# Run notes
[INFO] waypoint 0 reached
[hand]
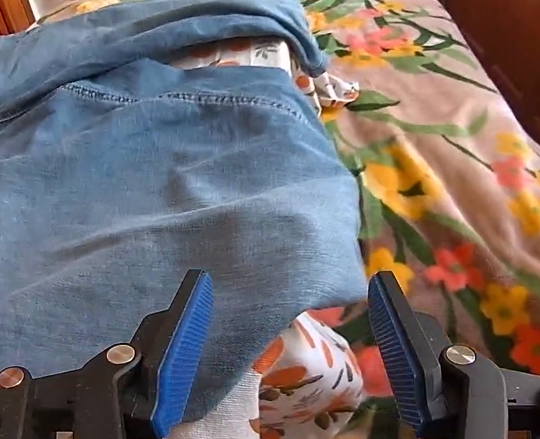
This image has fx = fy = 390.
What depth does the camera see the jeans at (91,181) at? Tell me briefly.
Looks like 212 mm.
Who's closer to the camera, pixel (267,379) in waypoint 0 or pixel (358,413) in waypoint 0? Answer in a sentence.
That would be pixel (267,379) in waypoint 0.
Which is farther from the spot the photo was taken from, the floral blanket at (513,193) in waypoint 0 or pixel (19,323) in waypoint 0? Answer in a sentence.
The floral blanket at (513,193) in waypoint 0 is the farther one.
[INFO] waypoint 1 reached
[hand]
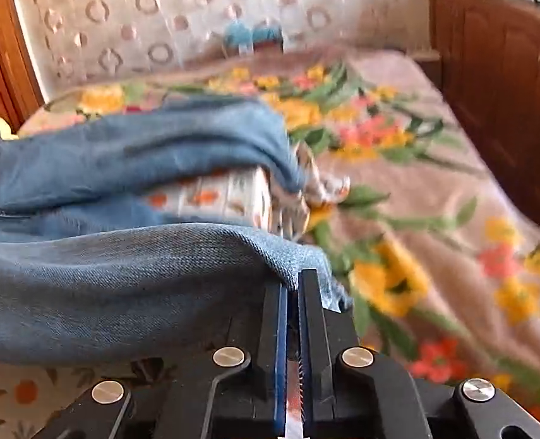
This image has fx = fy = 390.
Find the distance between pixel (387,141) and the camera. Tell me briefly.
876 mm or so.
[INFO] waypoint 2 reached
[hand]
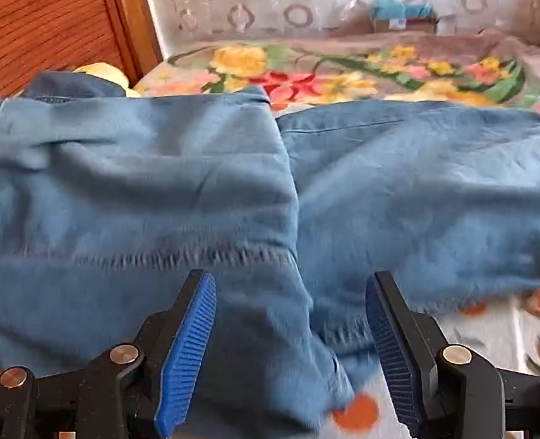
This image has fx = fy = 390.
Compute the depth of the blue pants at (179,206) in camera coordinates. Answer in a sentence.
It's roughly 252 mm from the lens.
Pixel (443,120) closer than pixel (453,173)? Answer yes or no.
no
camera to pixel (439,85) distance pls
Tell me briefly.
Close to 958 mm.
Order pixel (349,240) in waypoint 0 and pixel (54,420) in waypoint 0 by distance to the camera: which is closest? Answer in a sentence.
It looks like pixel (54,420) in waypoint 0 is nearer.
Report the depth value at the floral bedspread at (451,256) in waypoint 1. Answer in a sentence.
That's 556 mm.
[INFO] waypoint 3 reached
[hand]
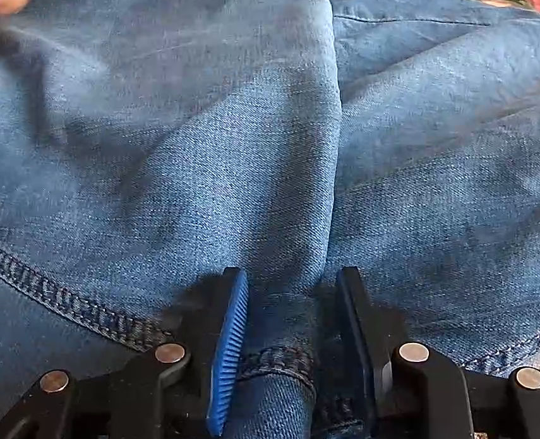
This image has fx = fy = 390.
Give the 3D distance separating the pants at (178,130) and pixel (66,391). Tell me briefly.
Estimated: 105 mm.
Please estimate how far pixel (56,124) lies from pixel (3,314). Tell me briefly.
About 93 mm.
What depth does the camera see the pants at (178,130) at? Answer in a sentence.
The camera is 148 mm from the pants at (178,130).
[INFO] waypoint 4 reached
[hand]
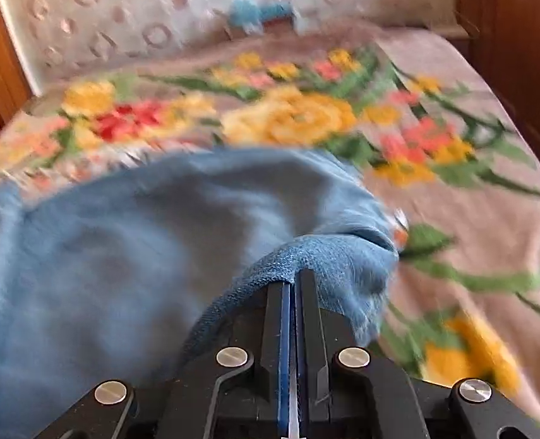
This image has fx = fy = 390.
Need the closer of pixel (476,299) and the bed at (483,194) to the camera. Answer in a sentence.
Pixel (476,299) is closer to the camera.
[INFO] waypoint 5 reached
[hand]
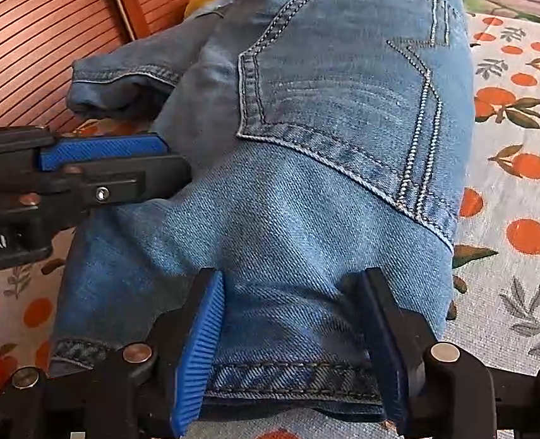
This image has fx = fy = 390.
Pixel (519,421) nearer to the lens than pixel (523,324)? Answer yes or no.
yes
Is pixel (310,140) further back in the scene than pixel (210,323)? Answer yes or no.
yes
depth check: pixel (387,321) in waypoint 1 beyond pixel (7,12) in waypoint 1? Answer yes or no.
no
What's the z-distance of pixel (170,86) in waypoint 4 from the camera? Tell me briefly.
Around 1123 mm.
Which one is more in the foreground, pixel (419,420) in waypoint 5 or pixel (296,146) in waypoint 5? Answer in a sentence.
It's pixel (419,420) in waypoint 5.
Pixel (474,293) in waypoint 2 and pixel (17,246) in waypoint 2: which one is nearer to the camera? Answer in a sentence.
Pixel (474,293) in waypoint 2 is closer to the camera.
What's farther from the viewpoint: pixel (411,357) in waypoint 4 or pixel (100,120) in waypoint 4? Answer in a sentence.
My answer is pixel (100,120) in waypoint 4.
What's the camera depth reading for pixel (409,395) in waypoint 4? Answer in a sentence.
It's about 67 mm away.
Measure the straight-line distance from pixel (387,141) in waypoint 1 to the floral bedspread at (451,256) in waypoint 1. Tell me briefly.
About 396 mm.
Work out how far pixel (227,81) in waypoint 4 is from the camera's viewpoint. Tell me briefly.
Roughly 1066 mm.
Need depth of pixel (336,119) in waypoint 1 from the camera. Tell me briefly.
Roughly 1011 mm.
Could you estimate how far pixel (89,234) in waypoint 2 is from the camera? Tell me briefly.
Maybe 259 mm.
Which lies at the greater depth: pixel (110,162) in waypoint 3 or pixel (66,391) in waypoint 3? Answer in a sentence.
Pixel (110,162) in waypoint 3 is further away.
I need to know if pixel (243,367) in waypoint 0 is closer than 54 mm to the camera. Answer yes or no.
no
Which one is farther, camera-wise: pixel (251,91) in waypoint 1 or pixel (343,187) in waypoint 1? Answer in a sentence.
Pixel (251,91) in waypoint 1 lies farther out.
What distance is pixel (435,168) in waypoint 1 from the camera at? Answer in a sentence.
Its depth is about 757 mm.
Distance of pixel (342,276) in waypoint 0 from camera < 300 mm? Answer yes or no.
yes
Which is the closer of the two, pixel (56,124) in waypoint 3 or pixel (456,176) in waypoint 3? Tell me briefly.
Pixel (456,176) in waypoint 3, it seems.
